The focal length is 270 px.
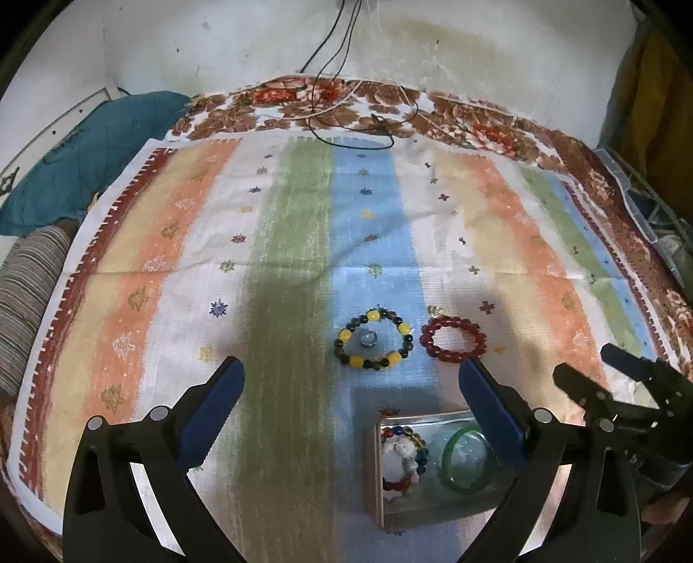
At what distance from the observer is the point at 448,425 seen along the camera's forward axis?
0.225 meters

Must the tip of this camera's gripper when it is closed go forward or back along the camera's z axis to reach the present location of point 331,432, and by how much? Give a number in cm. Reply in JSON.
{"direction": "forward", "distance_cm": 8.7}

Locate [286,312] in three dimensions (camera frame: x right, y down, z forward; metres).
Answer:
(-0.071, 0.030, 0.289)

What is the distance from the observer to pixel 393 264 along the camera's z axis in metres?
0.339

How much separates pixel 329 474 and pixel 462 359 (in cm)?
18.3

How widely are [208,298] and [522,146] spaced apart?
0.933m

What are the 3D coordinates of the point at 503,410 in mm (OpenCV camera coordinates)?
(49, 40, 69)

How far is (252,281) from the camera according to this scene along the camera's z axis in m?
0.307

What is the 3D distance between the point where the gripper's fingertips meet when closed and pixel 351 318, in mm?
163

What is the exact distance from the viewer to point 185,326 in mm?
259

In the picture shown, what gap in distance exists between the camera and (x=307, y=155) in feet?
1.596

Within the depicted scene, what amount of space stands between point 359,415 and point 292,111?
28.68 inches

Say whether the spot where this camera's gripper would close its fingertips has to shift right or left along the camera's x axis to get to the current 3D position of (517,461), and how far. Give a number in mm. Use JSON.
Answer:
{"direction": "right", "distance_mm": 48}

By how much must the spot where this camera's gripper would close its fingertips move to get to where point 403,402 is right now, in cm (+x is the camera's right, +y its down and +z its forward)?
(5.2, 8.1, 11.2)

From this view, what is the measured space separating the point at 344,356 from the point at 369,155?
1.374 ft

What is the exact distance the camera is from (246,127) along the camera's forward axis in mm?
556

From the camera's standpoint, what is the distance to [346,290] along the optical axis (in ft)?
1.029

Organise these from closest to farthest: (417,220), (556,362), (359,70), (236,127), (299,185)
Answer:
(556,362)
(417,220)
(299,185)
(236,127)
(359,70)

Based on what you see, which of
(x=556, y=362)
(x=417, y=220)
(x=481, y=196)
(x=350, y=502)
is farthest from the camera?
(x=481, y=196)

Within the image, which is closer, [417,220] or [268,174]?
[417,220]

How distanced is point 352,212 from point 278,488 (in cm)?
37.0

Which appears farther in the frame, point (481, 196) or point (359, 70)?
point (359, 70)

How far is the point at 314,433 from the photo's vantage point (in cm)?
21.5

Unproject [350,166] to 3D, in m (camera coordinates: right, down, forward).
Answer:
(-0.001, -0.229, 0.473)

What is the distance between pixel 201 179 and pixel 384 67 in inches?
26.27

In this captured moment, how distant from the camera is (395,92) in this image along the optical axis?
0.659 meters
